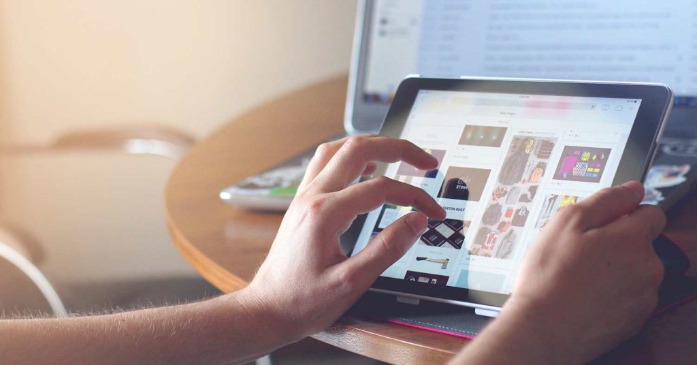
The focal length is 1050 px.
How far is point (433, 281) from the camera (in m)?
0.76
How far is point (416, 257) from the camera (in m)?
0.78
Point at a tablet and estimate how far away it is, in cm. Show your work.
Position in the image: (504, 172)
Edges: (351, 253), (666, 86)
Size in pixels = sqrt((666 - 351)**2 + (253 - 86)**2) = 357 px
True size ~ 26.5 cm
Depth = focal length * true size / size in pixels = 1050 * 26.5 / 357 = 77.9 cm
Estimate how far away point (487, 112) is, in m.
0.82
